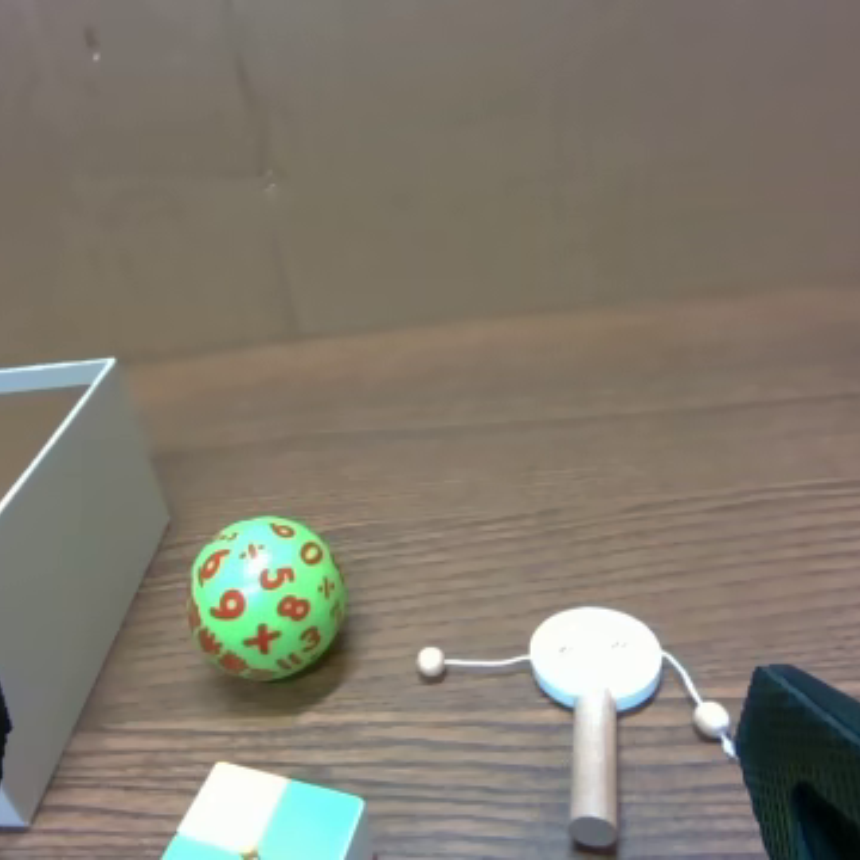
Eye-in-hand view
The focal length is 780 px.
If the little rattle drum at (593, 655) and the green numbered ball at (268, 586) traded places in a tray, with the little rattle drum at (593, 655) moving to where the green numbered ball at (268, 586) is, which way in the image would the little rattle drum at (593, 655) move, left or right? left
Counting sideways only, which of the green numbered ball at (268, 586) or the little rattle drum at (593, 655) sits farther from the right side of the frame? the green numbered ball
